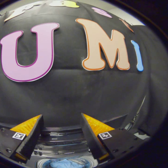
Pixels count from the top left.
| point-to-point distance point (105, 81)–point (95, 81) (m) | 0.056 |
| point (75, 62) camera distance (m) | 0.291 |
| point-to-point distance point (75, 62)–point (105, 103) (m) | 0.281 |
| lens-to-point (105, 81) distance (m) | 0.356 |
| nearer the camera, point (105, 103) or point (56, 106) | point (56, 106) |
| point (95, 81) range from camera (m) | 0.339 |
